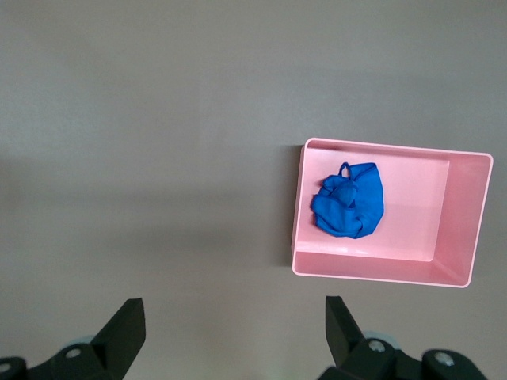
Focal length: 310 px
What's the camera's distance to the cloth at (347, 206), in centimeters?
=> Around 58.8 centimeters.
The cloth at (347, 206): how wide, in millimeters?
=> Around 140 millimeters.
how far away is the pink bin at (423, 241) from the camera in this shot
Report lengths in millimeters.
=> Around 641 millimeters.
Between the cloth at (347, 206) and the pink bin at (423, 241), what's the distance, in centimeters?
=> Around 20.0 centimeters.
